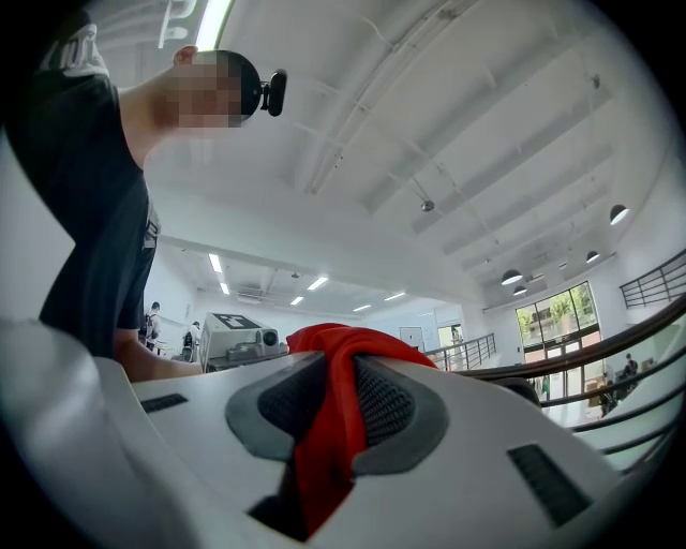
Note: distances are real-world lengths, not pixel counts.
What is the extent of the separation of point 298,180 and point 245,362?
2585 millimetres

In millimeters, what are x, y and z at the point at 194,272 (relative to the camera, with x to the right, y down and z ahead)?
(-4878, -22, 4316)

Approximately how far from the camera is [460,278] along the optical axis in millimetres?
4279

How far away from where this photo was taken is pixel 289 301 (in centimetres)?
585.5

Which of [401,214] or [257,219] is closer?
[257,219]

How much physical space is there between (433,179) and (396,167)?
29.93 inches

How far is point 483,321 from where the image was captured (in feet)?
15.722

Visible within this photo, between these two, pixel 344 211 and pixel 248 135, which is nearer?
pixel 248 135

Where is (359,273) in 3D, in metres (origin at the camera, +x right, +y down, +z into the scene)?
(0.296, 0.007, 2.623)

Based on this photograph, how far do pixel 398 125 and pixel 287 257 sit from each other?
7.408 ft

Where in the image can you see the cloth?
[359, 341]

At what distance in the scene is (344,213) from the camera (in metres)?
2.719

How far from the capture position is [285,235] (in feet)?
6.885

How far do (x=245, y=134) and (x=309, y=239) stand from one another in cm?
169.1

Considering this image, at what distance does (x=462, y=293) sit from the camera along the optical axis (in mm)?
4114

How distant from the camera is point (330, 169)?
200.4 centimetres

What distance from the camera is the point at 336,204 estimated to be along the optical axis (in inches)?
105.36

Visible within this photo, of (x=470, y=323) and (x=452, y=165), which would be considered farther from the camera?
(x=470, y=323)
